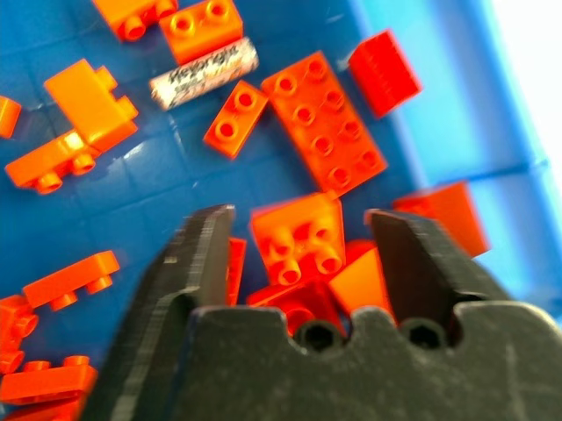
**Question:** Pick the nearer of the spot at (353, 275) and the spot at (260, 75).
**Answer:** spot at (353, 275)

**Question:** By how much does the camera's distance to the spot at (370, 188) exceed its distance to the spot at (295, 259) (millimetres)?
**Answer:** 33

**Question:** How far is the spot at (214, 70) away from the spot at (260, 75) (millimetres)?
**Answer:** 21

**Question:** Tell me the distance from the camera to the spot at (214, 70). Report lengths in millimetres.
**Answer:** 146

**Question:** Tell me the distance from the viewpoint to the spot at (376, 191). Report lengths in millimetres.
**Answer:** 157

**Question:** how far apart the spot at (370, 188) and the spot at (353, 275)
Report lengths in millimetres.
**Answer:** 50

